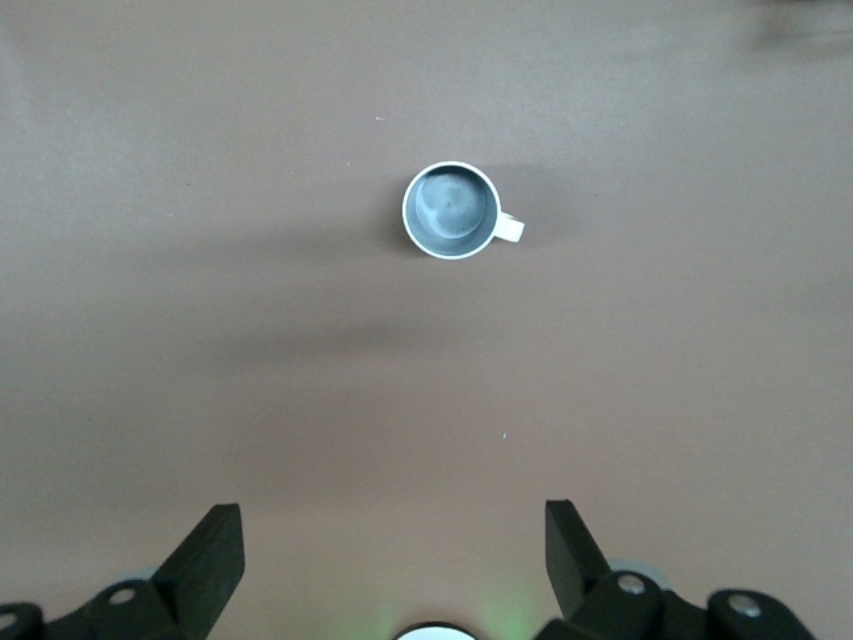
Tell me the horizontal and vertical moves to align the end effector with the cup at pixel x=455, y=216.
0.040 m right, then 0.124 m up
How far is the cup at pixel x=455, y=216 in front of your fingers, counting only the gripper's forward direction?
0.375 m
